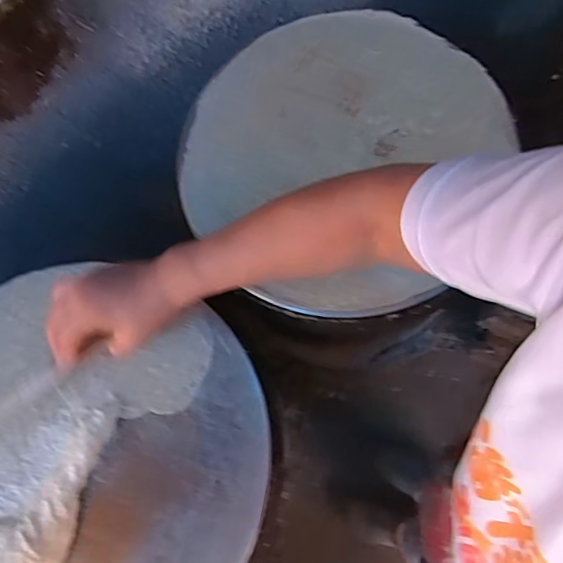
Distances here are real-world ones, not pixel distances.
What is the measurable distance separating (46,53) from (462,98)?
46.1 centimetres

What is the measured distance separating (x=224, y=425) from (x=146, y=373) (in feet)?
0.299

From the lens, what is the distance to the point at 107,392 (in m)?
0.498

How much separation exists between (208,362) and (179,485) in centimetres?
11.4

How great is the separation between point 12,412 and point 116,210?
15.29 inches

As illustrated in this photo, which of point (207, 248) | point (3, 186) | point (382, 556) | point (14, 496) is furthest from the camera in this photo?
point (382, 556)

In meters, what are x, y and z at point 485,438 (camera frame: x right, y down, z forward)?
(0.121, 0.092, 0.308)

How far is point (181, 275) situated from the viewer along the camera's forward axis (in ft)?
1.443

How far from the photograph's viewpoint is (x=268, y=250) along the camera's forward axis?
0.410m

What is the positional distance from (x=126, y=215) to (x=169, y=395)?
419 mm

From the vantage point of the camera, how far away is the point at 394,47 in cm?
60.6

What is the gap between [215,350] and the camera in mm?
515

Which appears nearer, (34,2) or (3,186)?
(34,2)

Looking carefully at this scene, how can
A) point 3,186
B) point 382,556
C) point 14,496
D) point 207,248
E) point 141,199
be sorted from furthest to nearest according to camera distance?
point 382,556 → point 141,199 → point 3,186 → point 14,496 → point 207,248

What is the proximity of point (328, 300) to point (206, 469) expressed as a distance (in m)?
0.199

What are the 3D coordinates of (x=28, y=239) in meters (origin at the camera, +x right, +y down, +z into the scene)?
(-0.343, -0.059, 0.709)

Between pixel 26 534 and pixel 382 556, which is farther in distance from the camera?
pixel 382 556

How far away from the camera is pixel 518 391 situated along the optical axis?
28.0 centimetres

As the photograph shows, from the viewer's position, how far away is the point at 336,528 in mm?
1260

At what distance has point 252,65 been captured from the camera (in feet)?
2.005

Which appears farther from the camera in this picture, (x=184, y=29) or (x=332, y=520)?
(x=332, y=520)

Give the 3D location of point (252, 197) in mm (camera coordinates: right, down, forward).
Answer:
(-32, -95, 572)

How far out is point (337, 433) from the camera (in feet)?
4.251
